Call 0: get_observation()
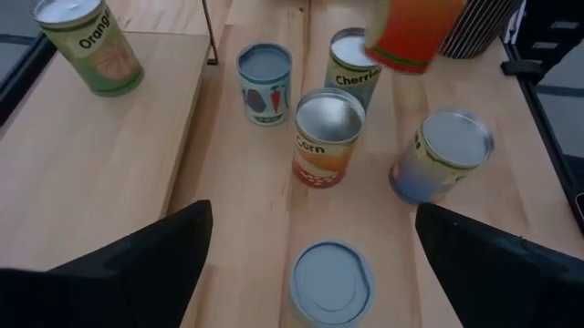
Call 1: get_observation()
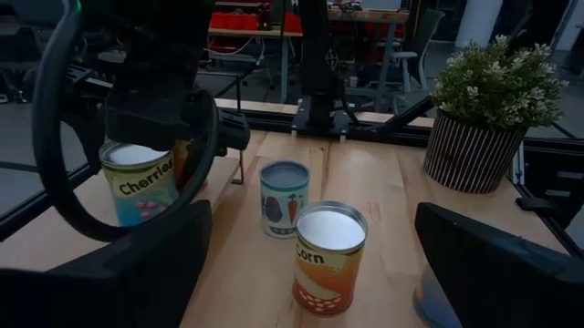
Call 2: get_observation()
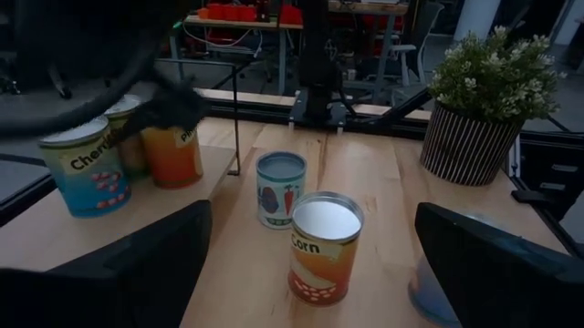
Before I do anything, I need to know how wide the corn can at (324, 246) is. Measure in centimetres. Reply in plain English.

About 6.3cm across.

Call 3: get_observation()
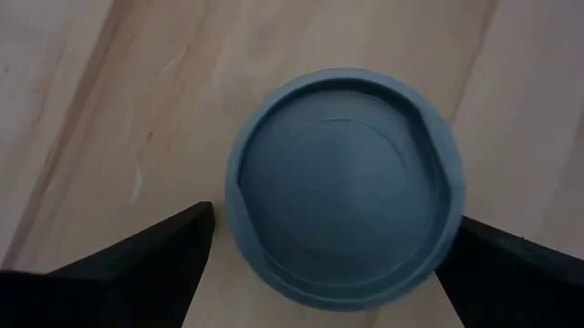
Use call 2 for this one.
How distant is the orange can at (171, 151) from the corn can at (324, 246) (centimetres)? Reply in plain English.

21.8cm

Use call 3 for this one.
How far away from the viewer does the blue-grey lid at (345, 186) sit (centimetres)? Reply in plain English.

Its depth is about 9.1cm.

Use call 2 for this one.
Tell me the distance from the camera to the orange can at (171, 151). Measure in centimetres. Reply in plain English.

Its depth is about 35.7cm.

